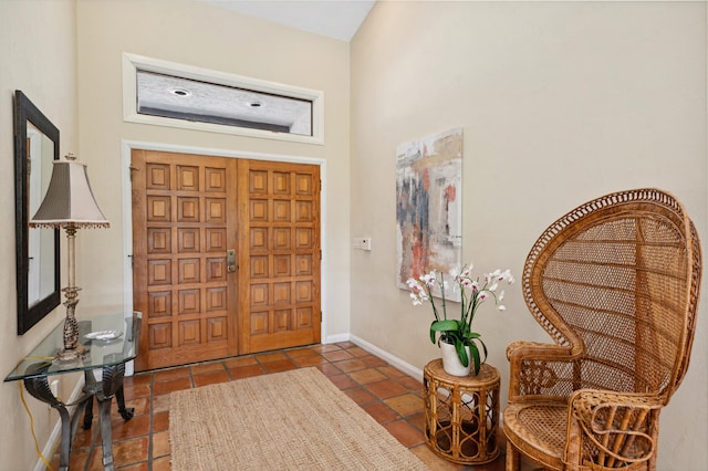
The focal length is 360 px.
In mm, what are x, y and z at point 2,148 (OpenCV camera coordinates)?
(-1480, -366, 1534)

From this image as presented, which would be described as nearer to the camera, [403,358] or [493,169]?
[493,169]

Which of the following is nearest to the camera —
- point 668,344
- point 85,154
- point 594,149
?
point 668,344

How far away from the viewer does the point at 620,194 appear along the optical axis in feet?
5.06

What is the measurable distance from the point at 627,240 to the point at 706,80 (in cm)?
68

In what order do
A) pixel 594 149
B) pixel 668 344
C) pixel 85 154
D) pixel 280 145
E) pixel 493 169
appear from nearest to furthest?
pixel 668 344 → pixel 594 149 → pixel 493 169 → pixel 85 154 → pixel 280 145

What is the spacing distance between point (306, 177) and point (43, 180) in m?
2.36

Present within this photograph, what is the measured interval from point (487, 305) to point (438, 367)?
22.9 inches

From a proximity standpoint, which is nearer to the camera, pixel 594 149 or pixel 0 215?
pixel 0 215

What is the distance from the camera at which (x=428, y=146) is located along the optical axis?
2.92 meters

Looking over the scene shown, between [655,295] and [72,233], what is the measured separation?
2612 millimetres

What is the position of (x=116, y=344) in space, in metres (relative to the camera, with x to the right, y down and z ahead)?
(-1.31, 0.60, 2.01)

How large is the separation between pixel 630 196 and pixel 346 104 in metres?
3.27

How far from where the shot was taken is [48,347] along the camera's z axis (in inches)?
75.0

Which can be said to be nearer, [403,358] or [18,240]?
[18,240]

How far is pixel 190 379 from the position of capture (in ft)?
10.4

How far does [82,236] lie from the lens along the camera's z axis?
10.1 ft

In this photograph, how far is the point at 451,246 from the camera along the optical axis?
2701 mm

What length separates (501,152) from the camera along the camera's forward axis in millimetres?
2328

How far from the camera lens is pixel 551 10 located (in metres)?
2.02

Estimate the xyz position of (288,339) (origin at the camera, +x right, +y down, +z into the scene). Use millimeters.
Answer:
(-722, 1146, 3992)

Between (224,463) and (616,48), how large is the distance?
2.91m

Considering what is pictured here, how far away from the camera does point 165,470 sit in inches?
76.9
